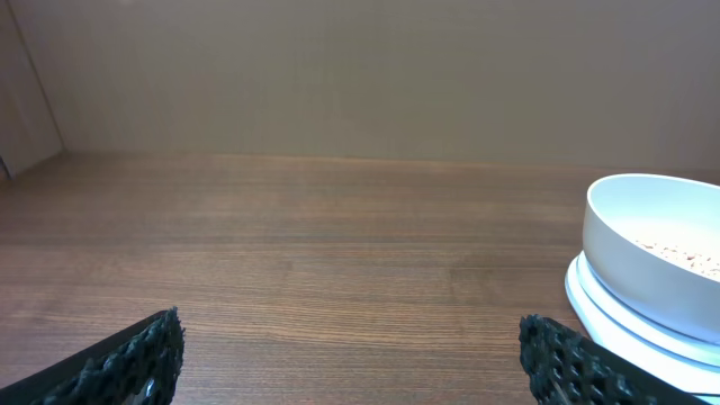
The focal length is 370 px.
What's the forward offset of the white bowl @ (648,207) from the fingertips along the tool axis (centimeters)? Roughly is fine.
24
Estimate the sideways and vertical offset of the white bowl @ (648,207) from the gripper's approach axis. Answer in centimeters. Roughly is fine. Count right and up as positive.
[27, -8]
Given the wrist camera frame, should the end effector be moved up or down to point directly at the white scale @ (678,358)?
down
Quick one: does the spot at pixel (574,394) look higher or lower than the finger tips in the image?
lower
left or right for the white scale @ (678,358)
right
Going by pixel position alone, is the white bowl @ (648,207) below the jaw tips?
no
